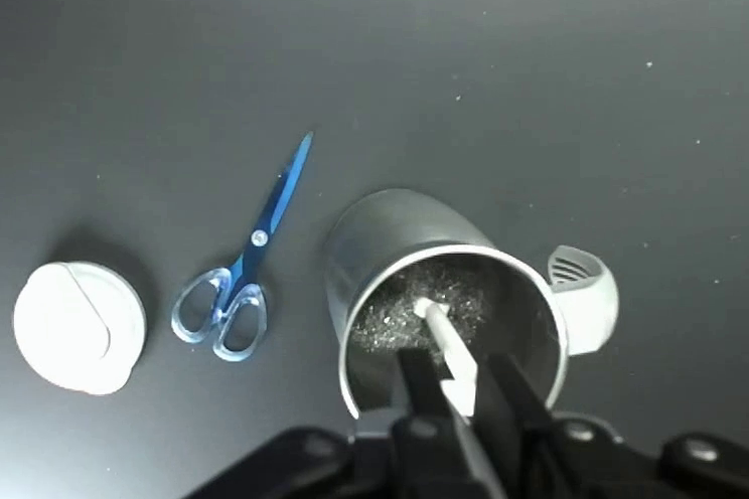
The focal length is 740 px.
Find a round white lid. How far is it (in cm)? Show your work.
Location: (78, 311)
Opposite edges: (14, 309), (143, 341)
Apparent size = sqrt((143 - 14)^2 + (341 - 309)^2) = 133 px
Physical size ≈ 8.8 cm
Depth = focal length * physical size / apparent size = 740 * 8.8 / 133 = 49.0 cm
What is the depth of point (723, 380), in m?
0.521
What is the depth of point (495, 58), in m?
0.468
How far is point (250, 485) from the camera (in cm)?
10.9
